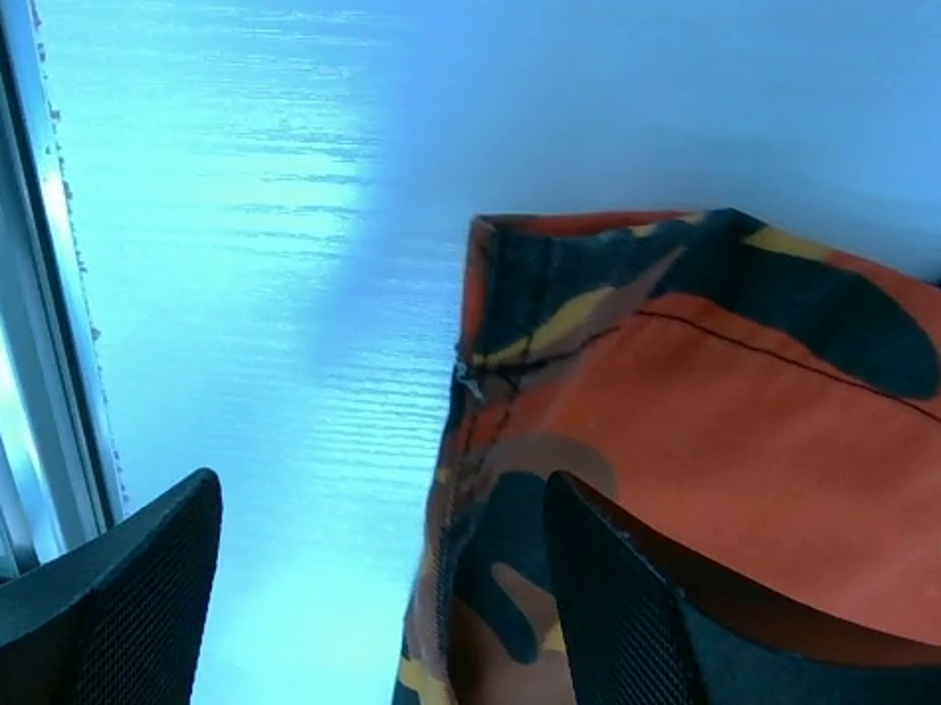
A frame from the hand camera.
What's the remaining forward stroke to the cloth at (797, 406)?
0.6 inches

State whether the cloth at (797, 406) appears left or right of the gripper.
right

